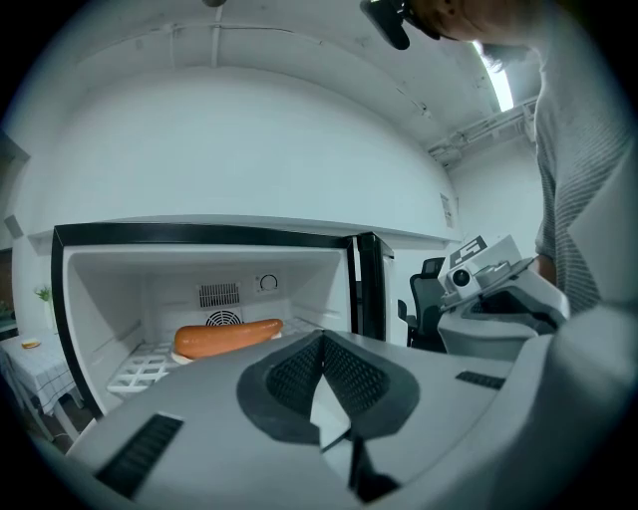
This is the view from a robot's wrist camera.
* **sensor-to-pixel (x=343, y=225) distance:** 90 cm
* **distance from camera to pixel (x=294, y=275):** 36 cm
* **distance from pixel (x=343, y=225) to pixel (x=294, y=275):** 62 cm
* **pixel (x=311, y=319) depth:** 31 cm
* **depth separation pixel (x=294, y=208) to pixel (x=401, y=239):** 50 cm
* **pixel (x=450, y=240) camera range:** 180 cm
* **camera-to-pixel (x=347, y=238) distance:** 25 cm
